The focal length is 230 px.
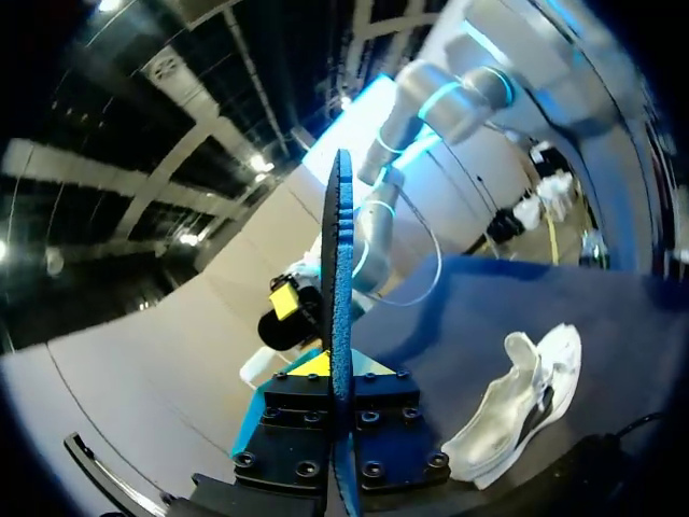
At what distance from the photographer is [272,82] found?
3206 millimetres

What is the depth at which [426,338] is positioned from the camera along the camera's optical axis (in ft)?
1.944

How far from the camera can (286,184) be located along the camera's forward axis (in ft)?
7.226

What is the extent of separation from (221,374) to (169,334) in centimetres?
71.2

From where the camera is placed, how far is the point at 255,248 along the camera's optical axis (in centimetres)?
247.3

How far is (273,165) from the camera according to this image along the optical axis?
17.194ft

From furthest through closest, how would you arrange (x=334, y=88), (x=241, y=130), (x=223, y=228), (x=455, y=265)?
(x=223, y=228), (x=334, y=88), (x=241, y=130), (x=455, y=265)

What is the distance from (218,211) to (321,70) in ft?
14.049

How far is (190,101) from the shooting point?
2342 millimetres

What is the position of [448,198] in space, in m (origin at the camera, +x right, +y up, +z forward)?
(1.113, 0.685, 2.139)

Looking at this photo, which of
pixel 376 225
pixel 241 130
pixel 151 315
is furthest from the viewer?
pixel 241 130

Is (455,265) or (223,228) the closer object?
(455,265)

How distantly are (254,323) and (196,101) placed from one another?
12.032 ft

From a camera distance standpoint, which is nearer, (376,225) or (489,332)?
(489,332)

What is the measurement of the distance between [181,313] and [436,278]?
8.420 feet

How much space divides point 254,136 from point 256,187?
1.568 meters

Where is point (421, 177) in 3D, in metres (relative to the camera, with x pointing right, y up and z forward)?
(0.808, 0.887, 2.111)

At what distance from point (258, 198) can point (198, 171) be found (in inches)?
77.25

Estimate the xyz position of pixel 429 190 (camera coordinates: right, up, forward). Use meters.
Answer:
(0.889, 0.758, 2.133)

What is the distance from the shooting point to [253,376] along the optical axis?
1757 millimetres

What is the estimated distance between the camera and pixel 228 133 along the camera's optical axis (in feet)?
11.847

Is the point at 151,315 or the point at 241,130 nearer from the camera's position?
the point at 151,315

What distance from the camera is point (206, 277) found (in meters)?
2.607
